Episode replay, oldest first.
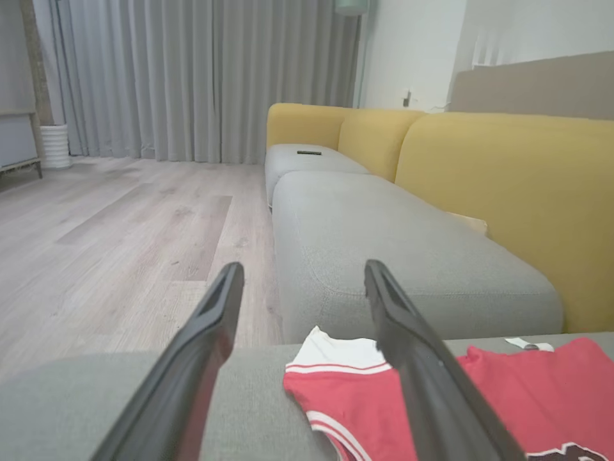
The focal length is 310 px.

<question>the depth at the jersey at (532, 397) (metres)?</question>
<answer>0.30m</answer>
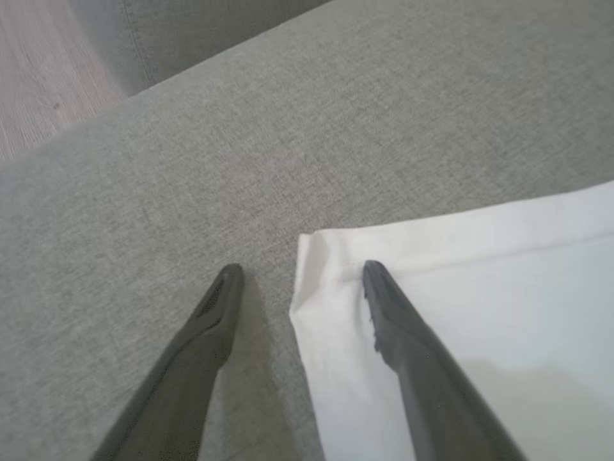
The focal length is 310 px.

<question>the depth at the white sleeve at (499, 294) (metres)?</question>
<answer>0.09m</answer>
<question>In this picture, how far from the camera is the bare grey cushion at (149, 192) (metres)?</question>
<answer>0.11m</answer>
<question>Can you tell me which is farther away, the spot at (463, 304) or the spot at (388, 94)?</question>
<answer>the spot at (388, 94)</answer>
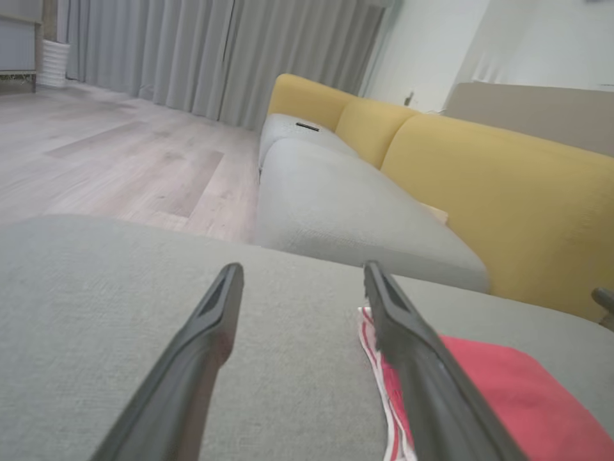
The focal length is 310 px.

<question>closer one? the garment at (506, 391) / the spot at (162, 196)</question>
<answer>the garment at (506, 391)</answer>
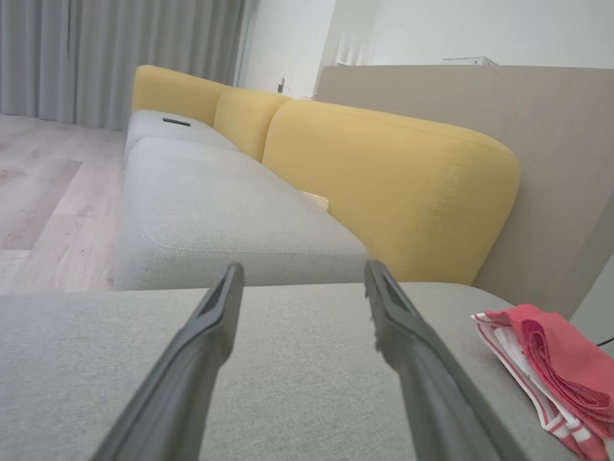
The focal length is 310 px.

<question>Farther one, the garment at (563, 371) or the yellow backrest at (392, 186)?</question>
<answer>the yellow backrest</answer>
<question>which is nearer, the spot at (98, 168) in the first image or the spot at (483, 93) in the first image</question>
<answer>the spot at (483, 93) in the first image</answer>
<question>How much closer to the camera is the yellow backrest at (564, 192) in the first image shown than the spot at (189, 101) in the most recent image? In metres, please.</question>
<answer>1.84m</answer>
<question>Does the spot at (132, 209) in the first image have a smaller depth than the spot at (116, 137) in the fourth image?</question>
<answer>yep</answer>
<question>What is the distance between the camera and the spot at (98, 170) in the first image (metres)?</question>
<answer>2.77m</answer>
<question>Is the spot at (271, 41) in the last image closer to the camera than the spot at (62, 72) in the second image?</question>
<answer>nope</answer>
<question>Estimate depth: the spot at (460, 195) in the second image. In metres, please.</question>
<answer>0.11m</answer>
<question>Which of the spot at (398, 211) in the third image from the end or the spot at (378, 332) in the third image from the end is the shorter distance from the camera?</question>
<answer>the spot at (378, 332) in the third image from the end</answer>
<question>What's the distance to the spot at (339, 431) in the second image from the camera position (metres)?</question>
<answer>0.08m</answer>
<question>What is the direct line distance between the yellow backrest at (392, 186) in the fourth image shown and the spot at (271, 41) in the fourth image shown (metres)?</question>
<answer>2.23m</answer>
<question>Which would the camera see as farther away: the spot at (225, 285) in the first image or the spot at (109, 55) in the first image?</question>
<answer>the spot at (109, 55) in the first image</answer>
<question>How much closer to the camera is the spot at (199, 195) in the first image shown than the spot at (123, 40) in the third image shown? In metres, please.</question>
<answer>0.89m</answer>
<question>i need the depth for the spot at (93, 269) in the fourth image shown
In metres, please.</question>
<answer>0.95m</answer>
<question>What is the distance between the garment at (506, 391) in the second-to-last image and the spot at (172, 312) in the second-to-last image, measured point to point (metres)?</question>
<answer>0.29m</answer>
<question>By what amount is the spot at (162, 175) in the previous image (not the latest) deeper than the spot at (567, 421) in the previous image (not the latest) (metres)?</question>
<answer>1.34m</answer>
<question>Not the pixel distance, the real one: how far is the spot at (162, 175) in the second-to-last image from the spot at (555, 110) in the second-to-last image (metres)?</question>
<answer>1.71m</answer>
